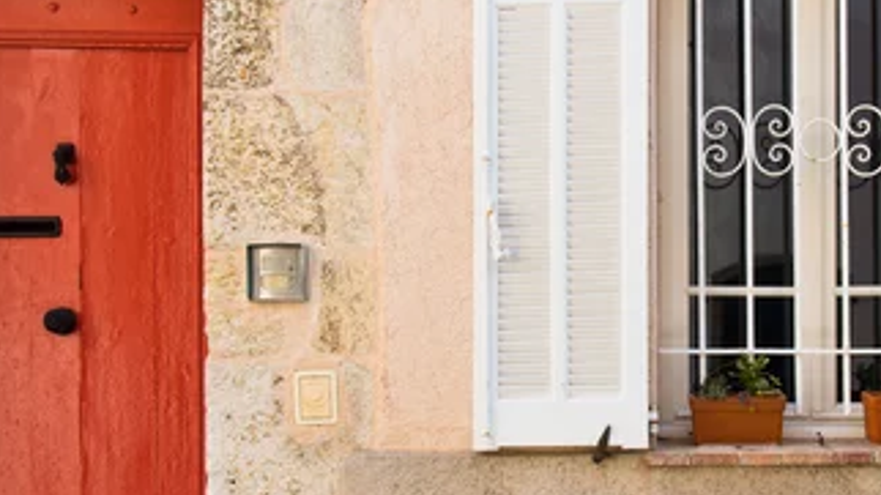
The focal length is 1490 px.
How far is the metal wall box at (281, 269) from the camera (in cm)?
390.4
